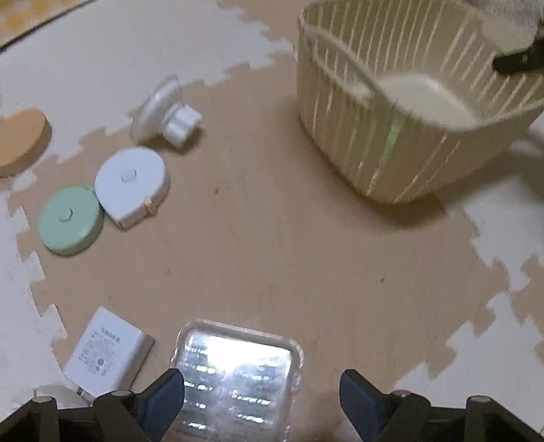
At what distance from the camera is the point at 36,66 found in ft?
1.065

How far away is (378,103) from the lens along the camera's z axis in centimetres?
16.9

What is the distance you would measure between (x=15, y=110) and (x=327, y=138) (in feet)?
1.002

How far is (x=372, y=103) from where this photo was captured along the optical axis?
173 mm

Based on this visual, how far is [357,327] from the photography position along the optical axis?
0.204 meters

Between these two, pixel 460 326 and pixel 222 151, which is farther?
pixel 222 151

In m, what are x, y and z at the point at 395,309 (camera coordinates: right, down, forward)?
(0.078, 0.053, 0.210)

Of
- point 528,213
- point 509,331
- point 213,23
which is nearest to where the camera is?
point 509,331

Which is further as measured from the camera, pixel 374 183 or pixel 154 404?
pixel 374 183

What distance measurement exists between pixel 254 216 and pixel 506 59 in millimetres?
253

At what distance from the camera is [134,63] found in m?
0.316

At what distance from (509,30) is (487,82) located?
0.195 ft

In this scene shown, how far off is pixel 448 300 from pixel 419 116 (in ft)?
0.411

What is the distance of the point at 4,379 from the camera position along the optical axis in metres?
0.172

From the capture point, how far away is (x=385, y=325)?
206 millimetres

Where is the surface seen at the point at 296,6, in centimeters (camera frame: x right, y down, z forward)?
(3.0, -26.2, 37.9)

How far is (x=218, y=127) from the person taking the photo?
0.898 feet

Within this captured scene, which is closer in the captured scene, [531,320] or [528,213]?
[531,320]

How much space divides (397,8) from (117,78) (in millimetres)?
254

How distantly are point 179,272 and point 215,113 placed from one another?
13.6 centimetres

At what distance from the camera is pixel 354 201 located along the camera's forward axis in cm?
24.6

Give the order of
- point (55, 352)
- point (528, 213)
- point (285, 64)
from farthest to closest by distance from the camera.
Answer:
point (285, 64) → point (528, 213) → point (55, 352)

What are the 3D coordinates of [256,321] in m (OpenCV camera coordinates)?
(-0.009, 0.058, 0.203)
